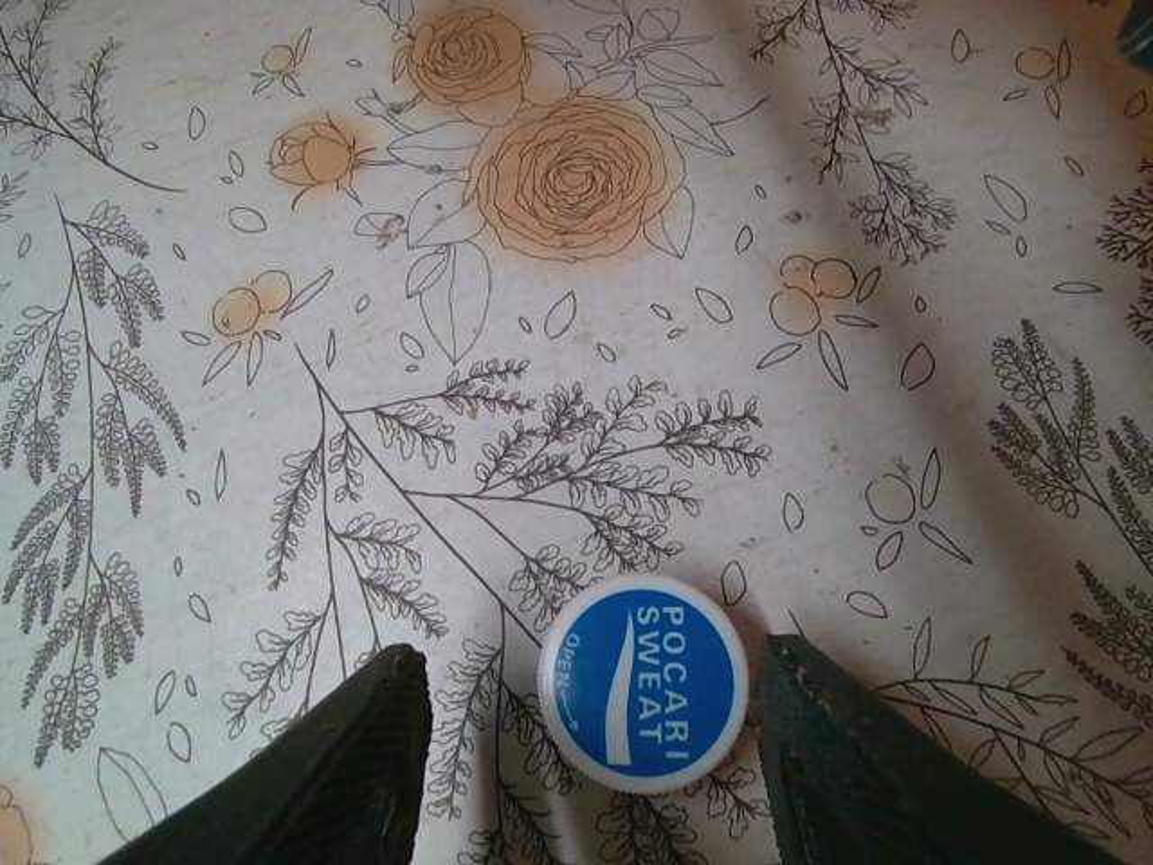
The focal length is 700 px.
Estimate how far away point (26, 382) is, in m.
0.14
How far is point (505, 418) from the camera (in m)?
0.12
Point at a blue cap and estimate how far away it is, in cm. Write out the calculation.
Position in the image: (642, 685)
Opposite edges: (643, 575), (643, 793)
Size in the image = 793 - 575 = 218 px
Actual size ≈ 2.9 cm
Distance = focal length · actual size / size in the image = 700 · 2.9 / 218 = 9.3 cm
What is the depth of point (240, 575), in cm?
12.0
